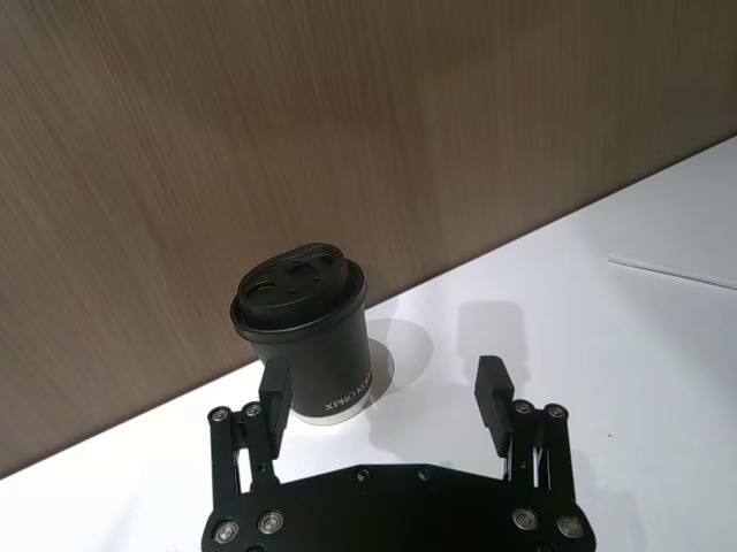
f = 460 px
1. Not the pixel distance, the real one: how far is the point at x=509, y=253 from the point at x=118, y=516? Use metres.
0.396 metres
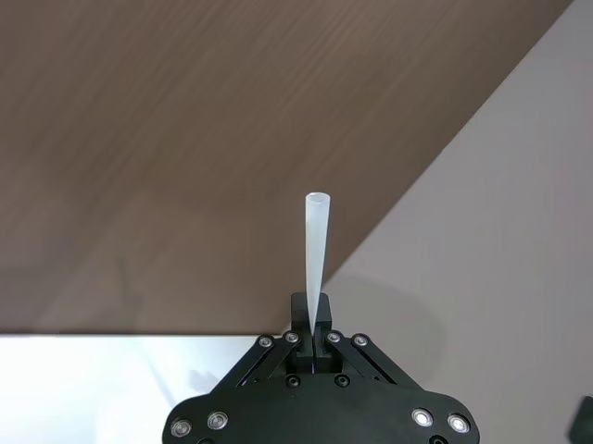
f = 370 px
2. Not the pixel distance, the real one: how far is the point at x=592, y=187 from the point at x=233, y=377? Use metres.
0.525 metres
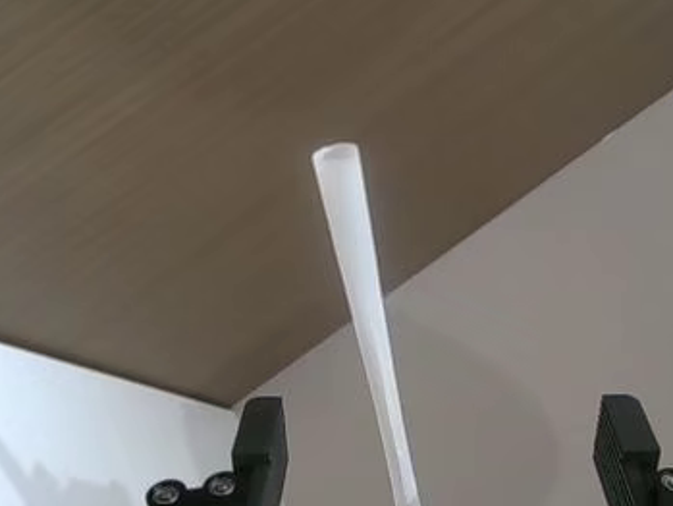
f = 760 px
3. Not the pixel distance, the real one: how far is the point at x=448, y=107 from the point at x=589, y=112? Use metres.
0.190 metres
